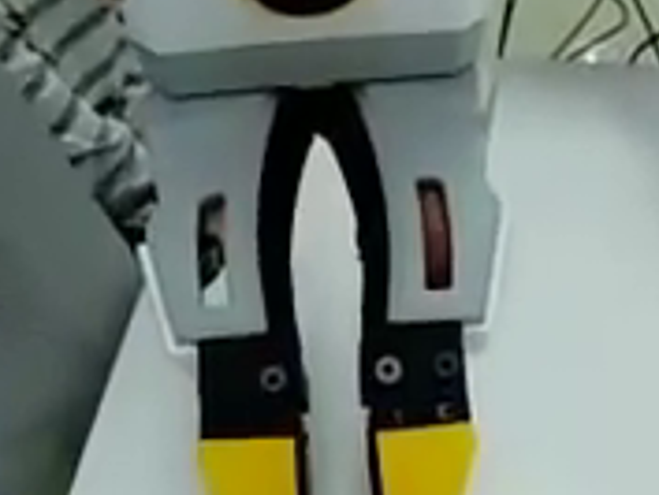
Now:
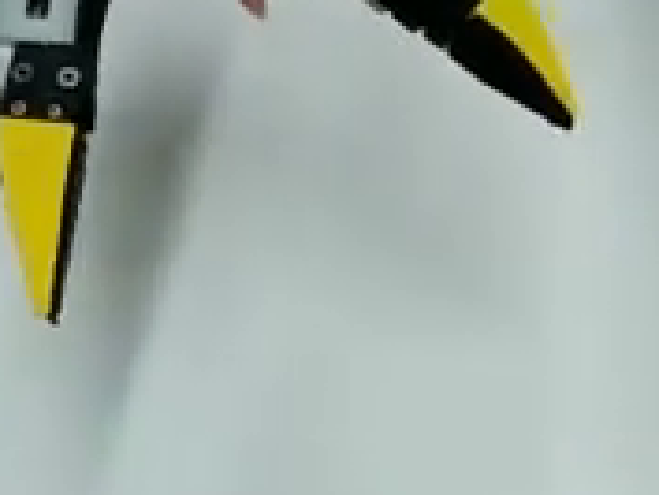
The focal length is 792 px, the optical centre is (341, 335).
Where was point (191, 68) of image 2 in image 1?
hidden
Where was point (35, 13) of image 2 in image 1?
moved
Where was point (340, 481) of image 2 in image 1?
out of view
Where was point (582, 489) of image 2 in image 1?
out of view
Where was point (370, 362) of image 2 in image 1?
out of view
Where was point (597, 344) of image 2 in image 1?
out of view
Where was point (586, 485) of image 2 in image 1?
out of view
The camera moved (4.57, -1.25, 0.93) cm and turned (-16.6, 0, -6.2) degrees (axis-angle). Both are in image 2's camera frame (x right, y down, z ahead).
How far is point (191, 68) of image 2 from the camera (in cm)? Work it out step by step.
In image 1: hidden, so can't triangulate
Depth by eye ≈ 34.2 cm
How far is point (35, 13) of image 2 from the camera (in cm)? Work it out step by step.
In image 1: it moved, so can't triangulate
Depth by eye ≈ 18.8 cm
